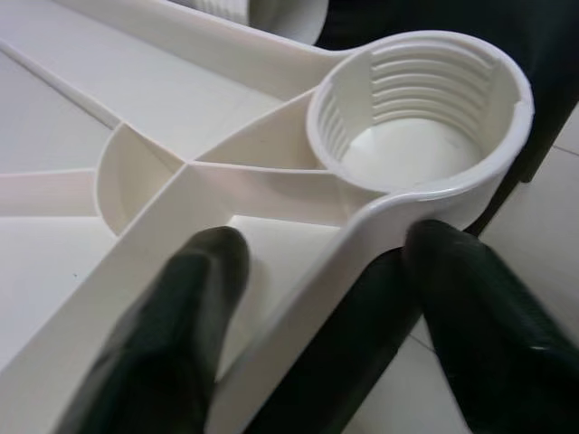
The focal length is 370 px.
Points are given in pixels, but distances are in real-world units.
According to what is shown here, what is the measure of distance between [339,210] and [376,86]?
36 mm

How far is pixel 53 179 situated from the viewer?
143 mm

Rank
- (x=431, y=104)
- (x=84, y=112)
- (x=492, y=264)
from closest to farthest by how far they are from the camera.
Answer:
1. (x=492, y=264)
2. (x=431, y=104)
3. (x=84, y=112)

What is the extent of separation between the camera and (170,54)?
0.498 ft

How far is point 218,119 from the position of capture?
0.12m

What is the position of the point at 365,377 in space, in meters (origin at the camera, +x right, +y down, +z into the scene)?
(0.016, 0.039, 0.089)

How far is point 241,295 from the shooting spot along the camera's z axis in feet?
0.32

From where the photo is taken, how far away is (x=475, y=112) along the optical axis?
9.7cm

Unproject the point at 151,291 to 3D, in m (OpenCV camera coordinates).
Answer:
(-0.026, 0.014, 0.065)

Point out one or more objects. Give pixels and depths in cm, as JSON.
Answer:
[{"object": "round threaded corner socket", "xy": [416, 118], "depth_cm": 10.8}]

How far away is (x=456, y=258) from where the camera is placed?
3.06 inches

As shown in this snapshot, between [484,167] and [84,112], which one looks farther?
[84,112]

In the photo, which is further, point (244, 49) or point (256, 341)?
point (244, 49)

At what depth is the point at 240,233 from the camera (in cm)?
10.9

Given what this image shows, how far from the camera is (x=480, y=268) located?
0.07 meters

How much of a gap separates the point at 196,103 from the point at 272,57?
3.3cm

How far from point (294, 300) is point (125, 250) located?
0.165 ft
